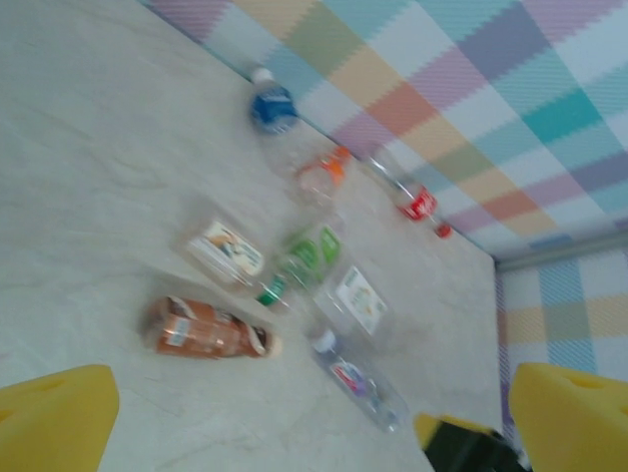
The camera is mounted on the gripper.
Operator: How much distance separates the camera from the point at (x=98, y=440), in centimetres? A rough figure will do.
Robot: The point at (x=98, y=440) has a depth from the camera of 9 cm.
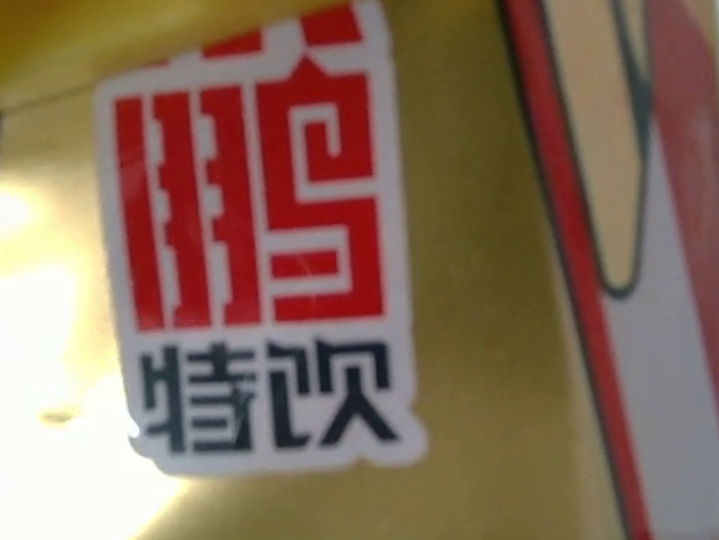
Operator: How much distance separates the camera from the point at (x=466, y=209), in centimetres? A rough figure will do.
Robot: The point at (x=466, y=209) has a depth from the camera of 5 cm.
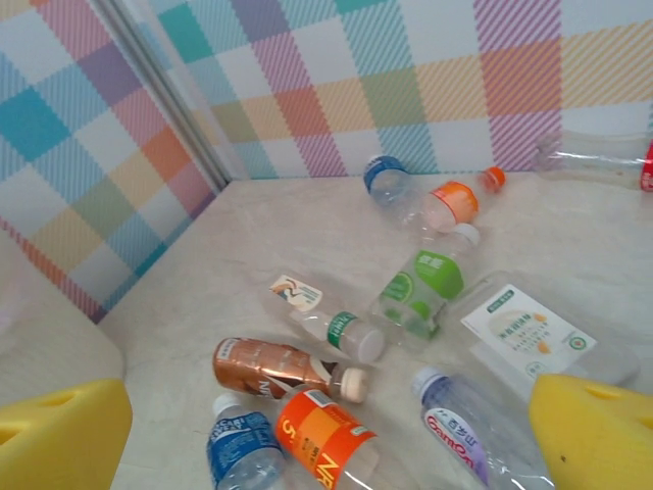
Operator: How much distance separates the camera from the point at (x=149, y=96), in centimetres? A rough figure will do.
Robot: The point at (x=149, y=96) has a depth from the camera of 80 cm.
